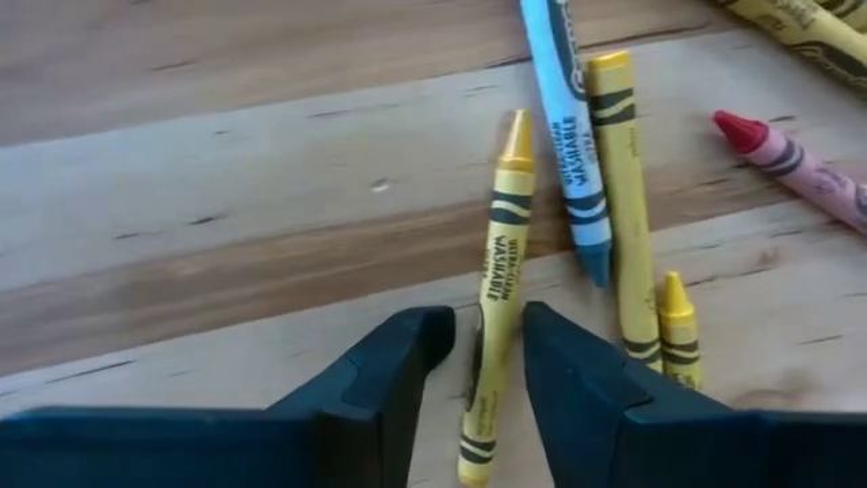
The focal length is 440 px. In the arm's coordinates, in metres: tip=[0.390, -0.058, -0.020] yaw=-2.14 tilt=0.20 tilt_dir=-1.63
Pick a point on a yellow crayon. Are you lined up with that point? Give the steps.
Yellow crayon: pixel (499, 271)
Spot straight below the gripper: (476, 324)
Offset right in the image ≈ 0.002 m
Offset up in the image ≈ 0.018 m
Image right, in the arm's axes = (cos(yaw), sin(yaw)) = (cos(-2.14), sin(-2.14)) = (-0.539, -0.842)
Image up, in the arm's axes = (-sin(yaw), cos(yaw)) = (0.842, -0.539)
Move = offset right · image right + offset up · image up = 0.002 · (-0.539, -0.842) + 0.018 · (0.842, -0.539) = (0.014, -0.011) m
Target = tip + move = (0.390, -0.058) + (0.014, -0.011) = (0.404, -0.069) m
Length of the move = √(0.014² + (-0.011)²) = 0.018 m
Lined up (within 0.02 m)? 0.018 < 0.02, so yes
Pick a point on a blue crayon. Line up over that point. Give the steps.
Blue crayon: pixel (569, 129)
Spot straight below the gripper: (476, 324)
Offset right in the image ≈ 0.014 m
Offset up in the image ≈ 0.047 m
Image right, in the arm's axes = (cos(yaw), sin(yaw)) = (cos(-2.14), sin(-2.14)) = (-0.539, -0.842)
Image up, in the arm's axes = (-sin(yaw), cos(yaw)) = (0.842, -0.539)
Move = offset right · image right + offset up · image up = 0.014 · (-0.539, -0.842) + 0.047 · (0.842, -0.539) = (0.032, -0.037) m
Target = tip + move = (0.390, -0.058) + (0.032, -0.037) = (0.422, -0.095) m
Length of the move = √(0.032² + (-0.037)²) = 0.049 m
Lined up to begin with (within 0.02 m)? 0.049 ≥ 0.02, so no
